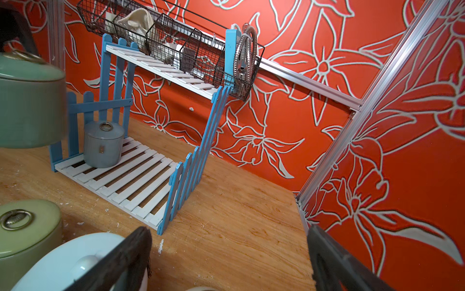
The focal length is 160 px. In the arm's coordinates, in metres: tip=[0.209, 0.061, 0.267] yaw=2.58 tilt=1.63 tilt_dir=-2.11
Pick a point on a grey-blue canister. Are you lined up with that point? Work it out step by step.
Grey-blue canister: at (103, 144)
Going straight down, the gripper lands: below the image
Gap right in the image ≈ -0.250 m
Gap up in the image ≈ 0.277 m
Image right, in the arm's axes = (cos(yaw), sin(yaw)) = (cos(2.58), sin(2.58)) = (-0.846, 0.533)
Image up, in the arm's axes = (-sin(yaw), cos(yaw)) = (-0.533, -0.846)
Move = gap right · image right + gap up · image up = -0.250 · (-0.846, 0.533) + 0.277 · (-0.533, -0.846) = (0.064, -0.368) m
Goal = tip + move = (0.209, 0.061) + (0.064, -0.368) = (0.273, -0.307) m
Length of the move = √(0.064² + (-0.368)²) = 0.374 m
Lined up (within 0.02 m)? 0.374 ≥ 0.02, so no
